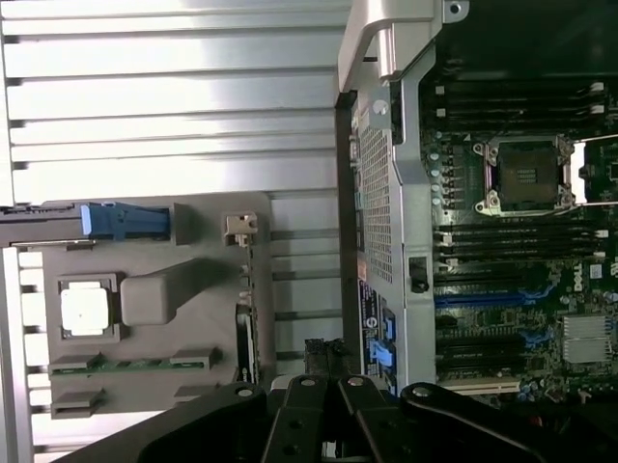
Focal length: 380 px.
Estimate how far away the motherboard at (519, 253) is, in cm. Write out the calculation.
Real size ≈ 30.2 cm
Opposite edges: (519, 82), (519, 401)
Size in pixels = 401 − 82 = 319 px
Distance from the camera = focal length × real size ÷ size in pixels = 380 × 30.2 ÷ 319 = 36.0 cm
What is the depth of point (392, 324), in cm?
22.7
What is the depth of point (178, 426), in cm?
8.3
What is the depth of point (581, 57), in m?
0.315
